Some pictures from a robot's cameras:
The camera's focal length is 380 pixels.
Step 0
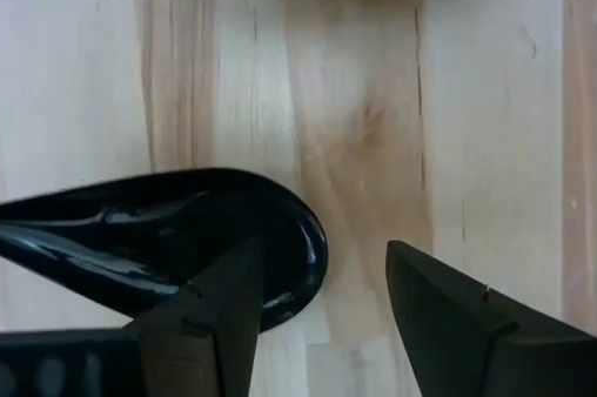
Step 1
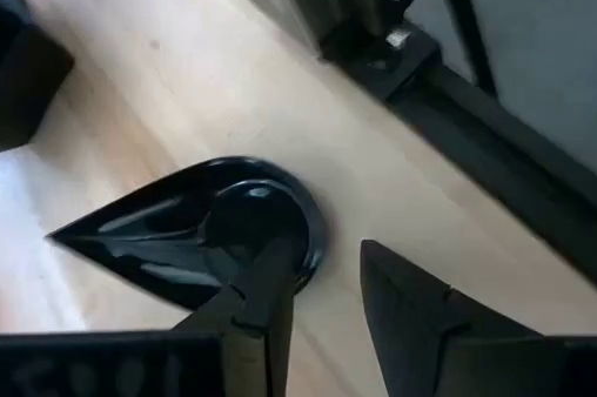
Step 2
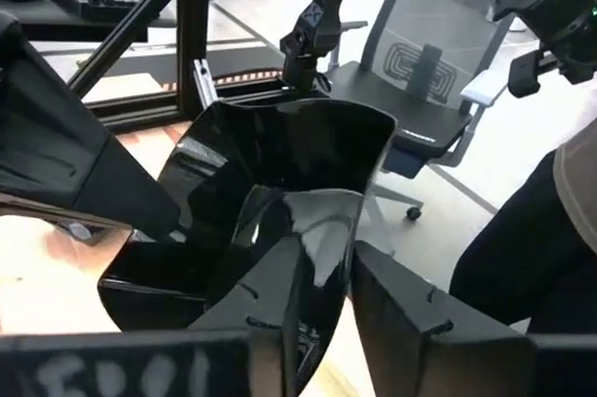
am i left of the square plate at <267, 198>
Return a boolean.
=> false
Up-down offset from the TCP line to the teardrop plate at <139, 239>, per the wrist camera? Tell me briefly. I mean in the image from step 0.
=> 0.3 inches up in the wrist view.
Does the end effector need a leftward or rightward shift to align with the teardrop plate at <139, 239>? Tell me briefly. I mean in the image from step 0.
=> From what I can see, left.
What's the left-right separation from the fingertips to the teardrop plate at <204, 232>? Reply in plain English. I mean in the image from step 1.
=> 1.6 inches to the left to line up with the teardrop plate at <204, 232>.
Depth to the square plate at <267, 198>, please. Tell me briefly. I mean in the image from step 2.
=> 6.4 inches.
